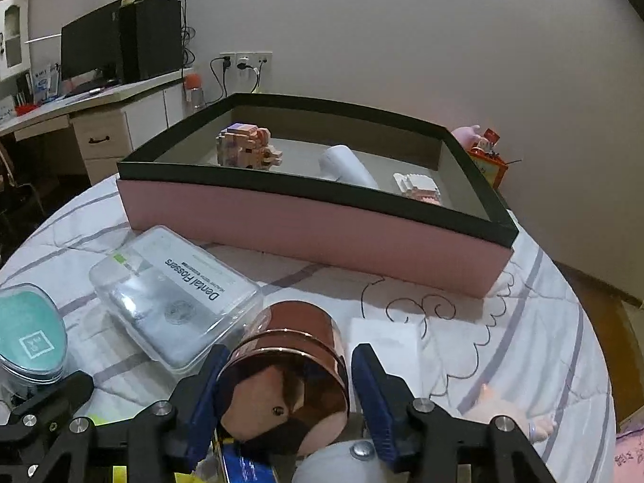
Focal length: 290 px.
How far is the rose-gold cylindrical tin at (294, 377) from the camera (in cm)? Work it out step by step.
Physical size ≈ 4.3 cm
Endpoints: (216, 384), (346, 374)
Apparent size = √((346 − 216)² + (384 − 374)²) = 130 px
Distance = focal length × physical size ÷ apparent size = 290 × 4.3 ÷ 130 = 9.6 cm
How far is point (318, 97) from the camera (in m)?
1.089
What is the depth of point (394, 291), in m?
0.177
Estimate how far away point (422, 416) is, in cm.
6.9
